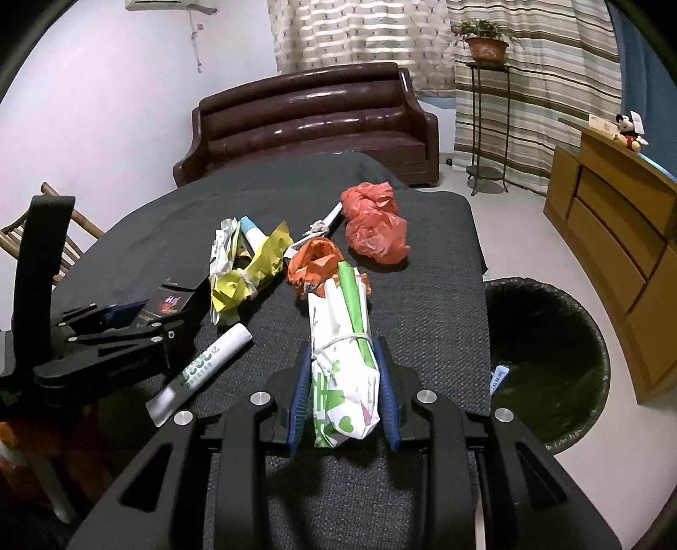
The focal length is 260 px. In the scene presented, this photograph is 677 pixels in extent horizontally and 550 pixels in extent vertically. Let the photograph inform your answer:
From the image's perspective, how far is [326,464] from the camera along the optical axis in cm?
9.8

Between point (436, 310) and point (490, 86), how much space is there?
1999 mm

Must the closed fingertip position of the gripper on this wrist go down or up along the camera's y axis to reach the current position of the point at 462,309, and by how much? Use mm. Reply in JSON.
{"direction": "up", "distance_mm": 21}

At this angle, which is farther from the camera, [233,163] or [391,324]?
[233,163]

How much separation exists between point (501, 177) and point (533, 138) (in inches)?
16.79

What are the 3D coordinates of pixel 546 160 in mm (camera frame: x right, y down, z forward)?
(1469, -891, 1270)

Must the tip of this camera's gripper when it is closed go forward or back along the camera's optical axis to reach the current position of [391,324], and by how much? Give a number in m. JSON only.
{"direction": "forward", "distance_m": 0.027}

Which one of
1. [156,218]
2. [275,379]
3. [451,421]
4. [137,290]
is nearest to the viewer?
[451,421]

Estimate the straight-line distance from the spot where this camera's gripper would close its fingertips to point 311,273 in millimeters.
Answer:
52

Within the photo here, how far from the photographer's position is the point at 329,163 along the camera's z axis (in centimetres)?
48.5

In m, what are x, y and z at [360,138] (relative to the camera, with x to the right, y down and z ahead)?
(0.125, -1.050, 1.654)

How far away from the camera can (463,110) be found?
154.9 centimetres

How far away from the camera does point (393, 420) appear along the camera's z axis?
0.226 feet

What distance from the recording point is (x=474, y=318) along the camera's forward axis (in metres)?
0.15

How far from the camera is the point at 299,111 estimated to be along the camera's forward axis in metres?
1.71

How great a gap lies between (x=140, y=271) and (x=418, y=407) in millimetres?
349

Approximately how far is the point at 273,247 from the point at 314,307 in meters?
0.10

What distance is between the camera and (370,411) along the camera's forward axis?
0.270 feet

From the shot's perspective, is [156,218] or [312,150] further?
[312,150]

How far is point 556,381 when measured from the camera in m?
0.24

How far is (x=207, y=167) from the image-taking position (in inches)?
66.54

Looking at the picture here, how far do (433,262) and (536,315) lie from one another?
0.23m

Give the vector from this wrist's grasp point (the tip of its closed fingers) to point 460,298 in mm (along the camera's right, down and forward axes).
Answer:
(78, -27, 32)

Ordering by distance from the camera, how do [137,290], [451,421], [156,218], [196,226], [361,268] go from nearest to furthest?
[451,421], [361,268], [137,290], [196,226], [156,218]

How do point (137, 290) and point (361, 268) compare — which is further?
point (137, 290)

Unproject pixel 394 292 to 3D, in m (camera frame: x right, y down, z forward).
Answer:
(0.035, 0.006, 0.175)

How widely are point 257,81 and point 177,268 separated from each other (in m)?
2.15
